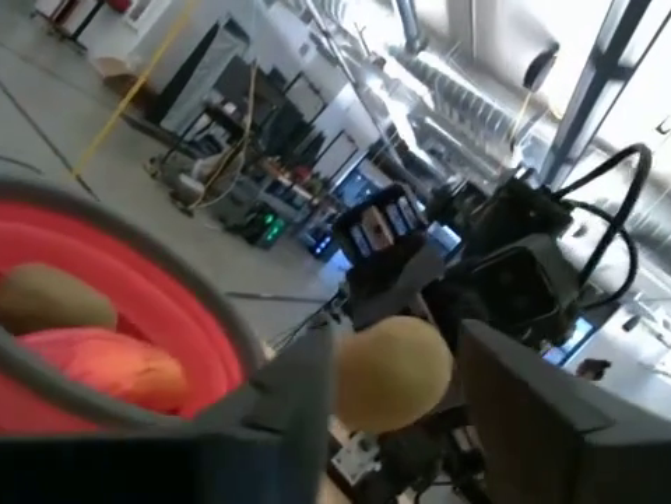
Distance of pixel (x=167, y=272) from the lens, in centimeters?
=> Maybe 34.6cm.
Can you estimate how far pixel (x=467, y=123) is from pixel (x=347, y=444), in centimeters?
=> Roughly 414.9cm.
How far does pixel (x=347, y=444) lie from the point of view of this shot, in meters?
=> Depth: 0.773m.
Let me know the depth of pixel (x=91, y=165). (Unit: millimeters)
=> The depth is 3578mm.
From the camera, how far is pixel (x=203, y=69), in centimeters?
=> 523.0cm.
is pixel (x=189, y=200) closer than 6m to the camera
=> yep
